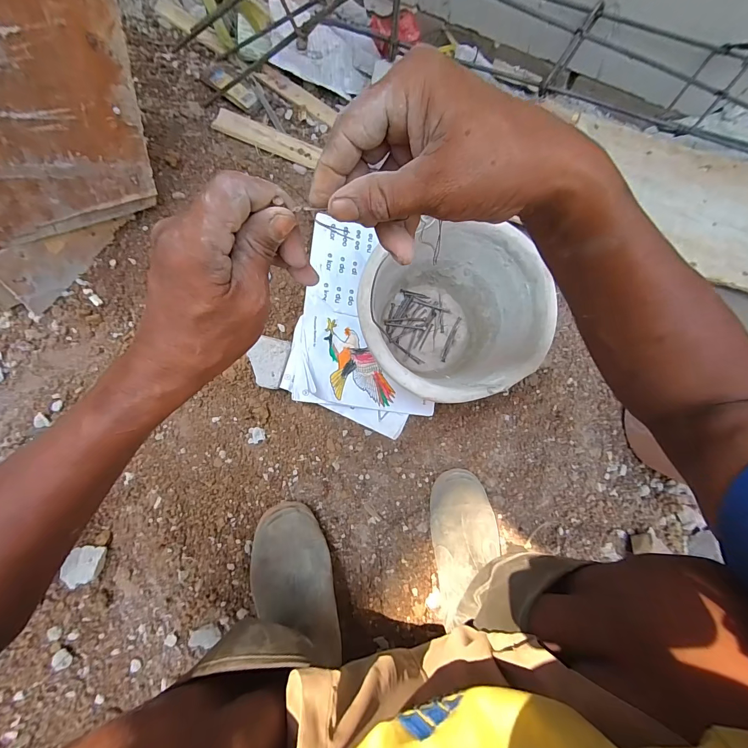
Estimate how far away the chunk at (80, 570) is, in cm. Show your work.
Endpoints: (100, 546), (71, 590)
Physical span ≈ 7.3 cm
Span in pixels = √((100 - 71)² + (590 - 546)²) = 53 px
Focal length ≈ 340 px
Depth = focal length × physical span / span in pixels = 340 × 7.3 / 53 = 46.8 cm
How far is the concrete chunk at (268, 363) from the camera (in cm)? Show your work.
Endpoints: (272, 337), (260, 387)
Physical span ≈ 8.0 cm
Span in pixels = √((272 - 260)² + (387 - 337)²) = 51 px
Depth = focal length × physical span / span in pixels = 340 × 8.0 / 51 = 53.3 cm
